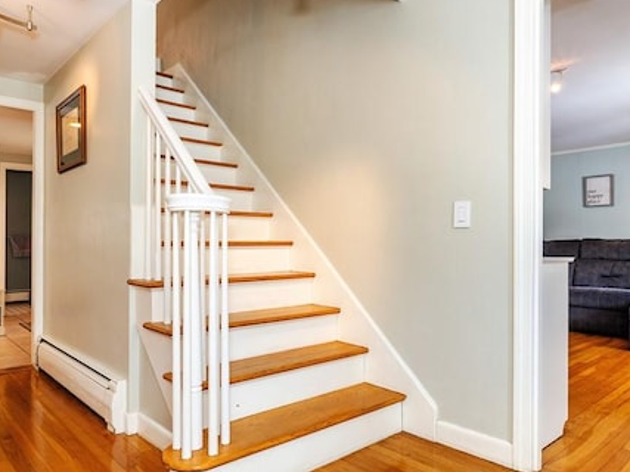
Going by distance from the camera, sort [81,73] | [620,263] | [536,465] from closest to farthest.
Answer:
[536,465] → [81,73] → [620,263]

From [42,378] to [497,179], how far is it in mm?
3106

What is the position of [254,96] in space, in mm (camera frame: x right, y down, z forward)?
(-429, -978, 3280)

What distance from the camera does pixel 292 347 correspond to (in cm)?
230

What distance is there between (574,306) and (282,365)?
404 cm

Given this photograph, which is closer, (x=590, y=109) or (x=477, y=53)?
(x=477, y=53)

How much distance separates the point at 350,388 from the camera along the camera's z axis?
2.25 m

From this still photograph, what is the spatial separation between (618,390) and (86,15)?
3800 mm

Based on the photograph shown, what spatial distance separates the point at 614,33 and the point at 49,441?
3810 millimetres

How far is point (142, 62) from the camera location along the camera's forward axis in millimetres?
2306

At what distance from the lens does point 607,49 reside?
311 centimetres

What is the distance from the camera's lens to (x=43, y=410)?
2469 mm

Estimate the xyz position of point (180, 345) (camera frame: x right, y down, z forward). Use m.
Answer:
(-0.47, 0.38, 1.59)

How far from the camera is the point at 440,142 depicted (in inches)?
82.4

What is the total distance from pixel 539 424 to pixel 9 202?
26.6 ft

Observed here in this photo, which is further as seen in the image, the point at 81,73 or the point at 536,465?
the point at 81,73

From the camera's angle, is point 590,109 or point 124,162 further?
point 590,109

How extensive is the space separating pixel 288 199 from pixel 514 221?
146 cm

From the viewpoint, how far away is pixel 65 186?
306 cm

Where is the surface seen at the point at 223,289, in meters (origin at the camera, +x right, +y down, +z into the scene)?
(-0.32, 0.19, 1.63)

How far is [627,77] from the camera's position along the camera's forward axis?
3.58 m

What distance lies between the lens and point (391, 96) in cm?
230

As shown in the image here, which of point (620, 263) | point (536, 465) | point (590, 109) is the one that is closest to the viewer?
point (536, 465)
